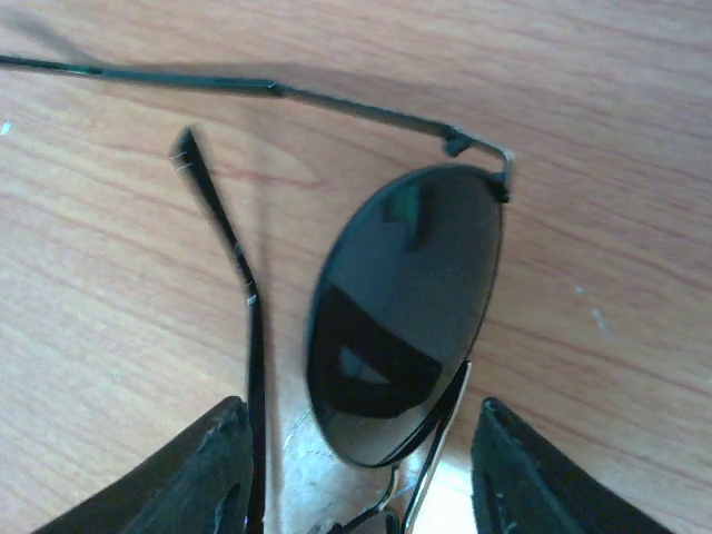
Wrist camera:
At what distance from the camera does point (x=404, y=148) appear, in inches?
4 inches
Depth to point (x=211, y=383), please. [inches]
5 inches
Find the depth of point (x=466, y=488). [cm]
8 centimeters
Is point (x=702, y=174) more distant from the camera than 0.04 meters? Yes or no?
yes
